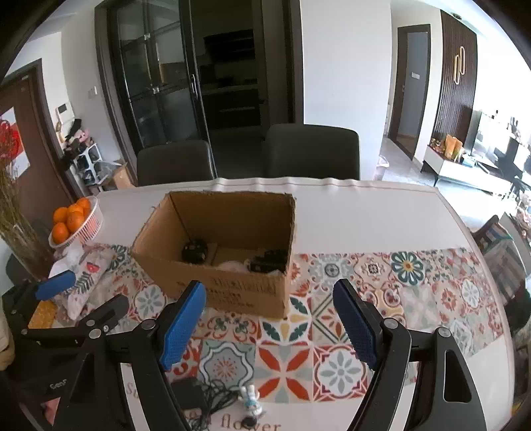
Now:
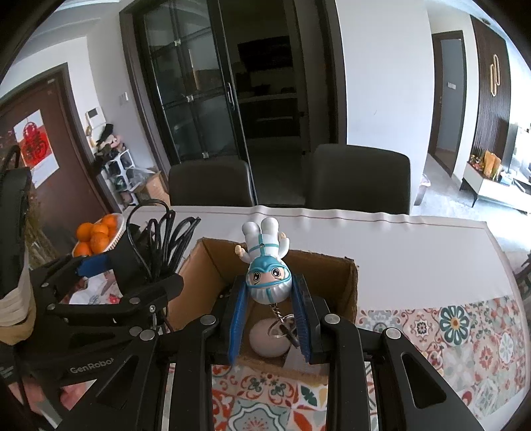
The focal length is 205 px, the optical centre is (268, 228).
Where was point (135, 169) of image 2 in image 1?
[103, 162]
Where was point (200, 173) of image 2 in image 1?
[166, 155]
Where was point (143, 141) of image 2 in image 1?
[111, 134]
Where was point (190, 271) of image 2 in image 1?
[158, 218]
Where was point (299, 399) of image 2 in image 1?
[262, 334]
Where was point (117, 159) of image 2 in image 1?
[85, 153]
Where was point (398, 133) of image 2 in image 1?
[354, 116]
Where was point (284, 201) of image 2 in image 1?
hidden
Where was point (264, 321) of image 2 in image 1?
[224, 263]
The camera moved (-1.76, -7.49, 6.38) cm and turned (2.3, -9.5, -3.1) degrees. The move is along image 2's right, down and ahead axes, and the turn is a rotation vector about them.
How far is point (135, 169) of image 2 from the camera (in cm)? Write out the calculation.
Match in image 1: (103, 162)
Lens distortion: too large to triangulate
Depth by eye ≈ 153.5 cm
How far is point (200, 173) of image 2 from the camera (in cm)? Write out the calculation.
Match in image 1: (166, 155)
Lens distortion: too large to triangulate
Depth by eye ≈ 66.7 cm
